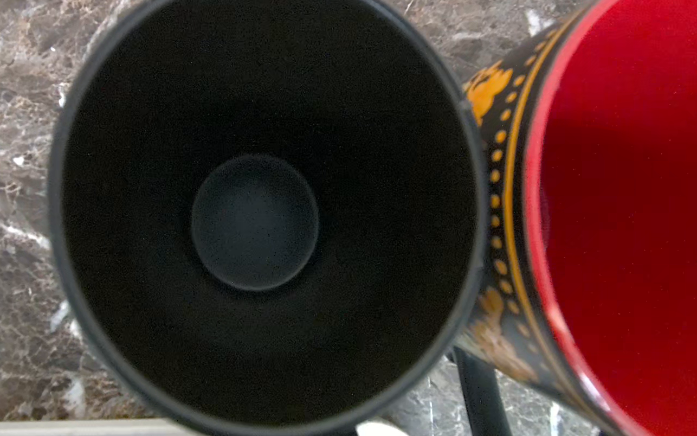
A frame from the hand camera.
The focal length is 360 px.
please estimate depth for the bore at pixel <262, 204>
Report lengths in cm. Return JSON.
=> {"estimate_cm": 15.0}
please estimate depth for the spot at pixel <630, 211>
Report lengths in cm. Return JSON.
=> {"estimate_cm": 15.7}
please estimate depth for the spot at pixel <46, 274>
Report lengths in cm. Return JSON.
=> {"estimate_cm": 14.1}
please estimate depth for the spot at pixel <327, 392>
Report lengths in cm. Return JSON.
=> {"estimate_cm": 8.3}
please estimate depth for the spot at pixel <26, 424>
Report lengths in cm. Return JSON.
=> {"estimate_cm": 13.1}
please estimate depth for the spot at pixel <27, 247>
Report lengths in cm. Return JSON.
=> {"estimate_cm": 13.9}
